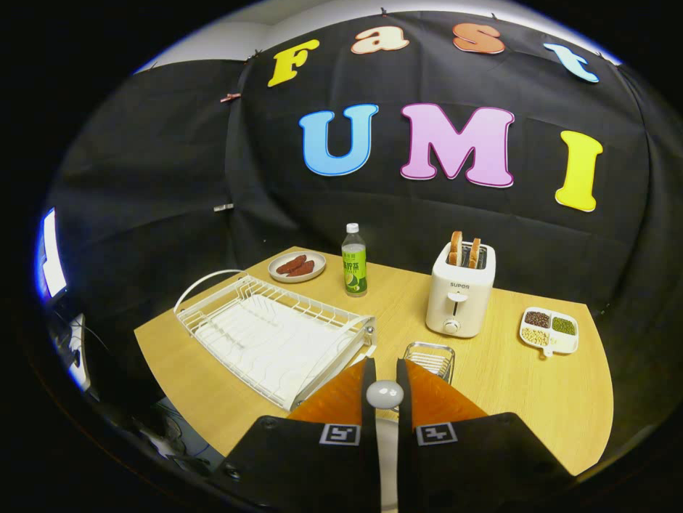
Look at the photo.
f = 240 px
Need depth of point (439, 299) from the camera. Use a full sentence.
Relative to the camera, point (439, 299) sits at a depth of 413 mm.

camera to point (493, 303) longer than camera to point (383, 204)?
no

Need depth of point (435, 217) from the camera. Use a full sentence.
Point (435, 217) has a depth from the camera of 682 mm.

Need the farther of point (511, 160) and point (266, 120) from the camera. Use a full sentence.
Of the two, point (511, 160) and point (266, 120), the farther is point (266, 120).

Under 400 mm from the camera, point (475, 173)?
no

